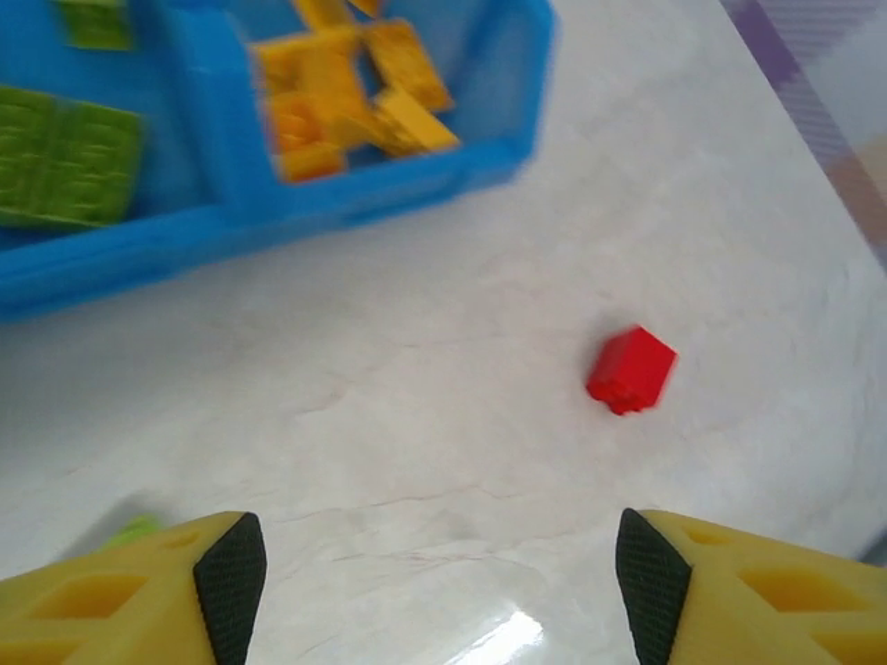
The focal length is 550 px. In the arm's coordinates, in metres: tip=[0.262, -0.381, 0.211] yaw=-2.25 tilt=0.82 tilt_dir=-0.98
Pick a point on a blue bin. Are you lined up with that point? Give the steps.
Blue bin: at (277, 222)
Going straight down, the gripper lands at: (316, 523)
Gap right in the picture ≈ -0.032 m
Gap up in the picture ≈ 0.131 m
Picture right, in the arm's axes = (cos(yaw), sin(yaw)) = (cos(-2.25), sin(-2.25)) = (-0.628, -0.778)
Picture up, in the arm's axes = (-sin(yaw), cos(yaw)) = (0.778, -0.628)
Move = gap right × picture right + gap up × picture up = -0.032 × (-0.628, -0.778) + 0.131 × (0.778, -0.628) = (0.122, -0.057) m
Goal = tip + move = (0.262, -0.381) + (0.122, -0.057) = (0.384, -0.438) m
Length of the move = √(0.122² + (-0.057)²) = 0.135 m
Lined up (within 0.02 m)? 0.135 ≥ 0.02, so no
